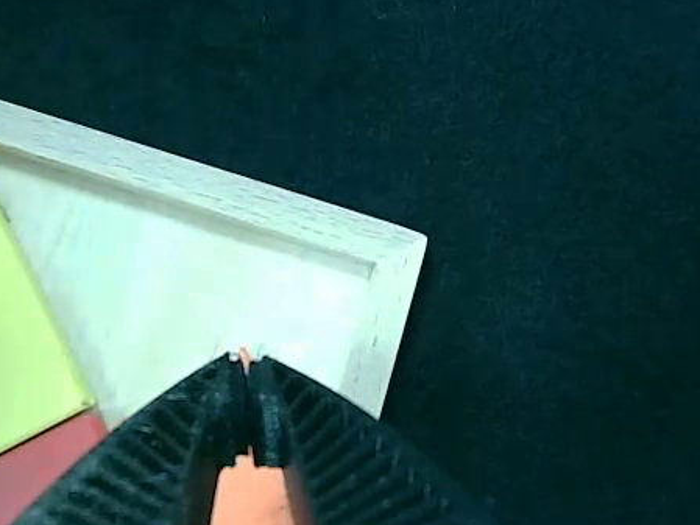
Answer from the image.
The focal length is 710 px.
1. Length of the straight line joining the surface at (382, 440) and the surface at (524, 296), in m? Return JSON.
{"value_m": 0.081}
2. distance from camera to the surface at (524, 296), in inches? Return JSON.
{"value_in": 7.1}
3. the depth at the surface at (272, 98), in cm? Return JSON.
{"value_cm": 18.0}
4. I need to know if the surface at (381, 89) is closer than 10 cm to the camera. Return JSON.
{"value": false}
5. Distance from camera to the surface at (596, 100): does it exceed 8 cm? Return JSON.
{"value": true}
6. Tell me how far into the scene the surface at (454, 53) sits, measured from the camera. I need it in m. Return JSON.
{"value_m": 0.189}
